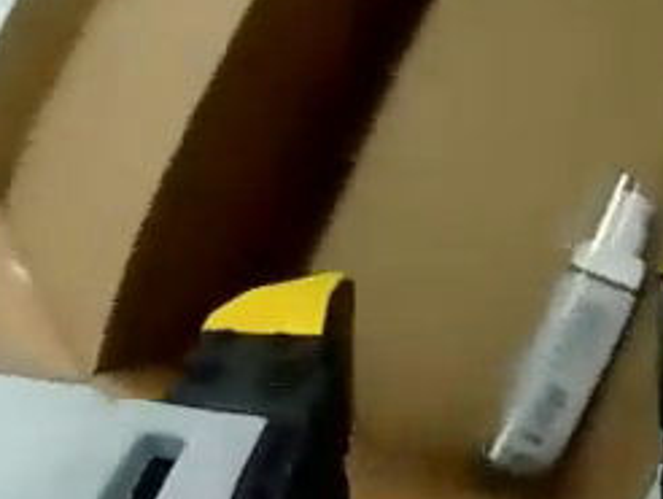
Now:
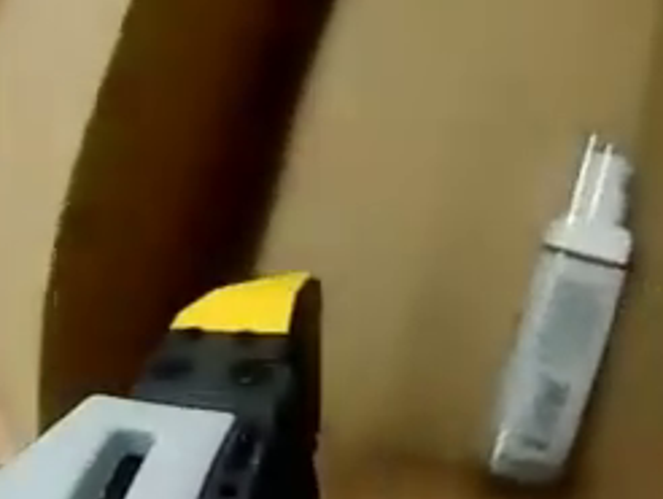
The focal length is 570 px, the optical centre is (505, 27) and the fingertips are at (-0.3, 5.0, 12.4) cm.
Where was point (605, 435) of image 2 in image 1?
[596, 438]
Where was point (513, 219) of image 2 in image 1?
[545, 240]
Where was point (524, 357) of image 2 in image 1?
[535, 363]
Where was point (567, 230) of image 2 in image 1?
[590, 254]
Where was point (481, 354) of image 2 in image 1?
[497, 357]
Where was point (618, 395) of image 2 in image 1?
[613, 403]
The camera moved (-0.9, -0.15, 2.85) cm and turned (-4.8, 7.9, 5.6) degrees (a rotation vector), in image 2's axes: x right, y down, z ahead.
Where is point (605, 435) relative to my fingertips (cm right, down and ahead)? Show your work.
In image 1: (596, 438)
Lens distortion: large, but it has little effect on this depth
Without the rotation = (596, 438) rotated by (4.8, -7.9, -5.6) degrees = (549, 357)
Disparity in y = 357 - 435 = -78 px
Pixels from centre = 357 - 27 = 330 px
Depth = (focal length * move down - pixels from centre * move ahead) / disparity = (570 * (-0.15) - 330 * 2.85) / (-78) = (-85.5 - 940.5) / (-78) = -1026 / (-78) = 13.2 cm
Right of the camera ~ 2.9 cm
Down from the camera ~ 11.8 cm
From the fingertips = (right, down, depth) - fingertips = (2.9, 11.8, 13.2) - (-0.3, 5.0, 12.4) = (3.2, 6.8, 0.8) cm
Would closing now pinch that exact spot? no
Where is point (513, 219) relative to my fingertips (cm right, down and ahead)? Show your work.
In image 1: (545, 240)
Lens distortion: too large to triangulate
Depth by eye ~ 19.2 cm
Right of the camera ~ 0.3 cm
Down from the camera ~ 6.7 cm
From the fingertips = (right, down, depth) - fingertips = (0.3, 6.7, 19.2) - (-0.3, 5.0, 12.4) = (0.6, 1.7, 6.8) cm
Would closing now pinch that exact spot? no
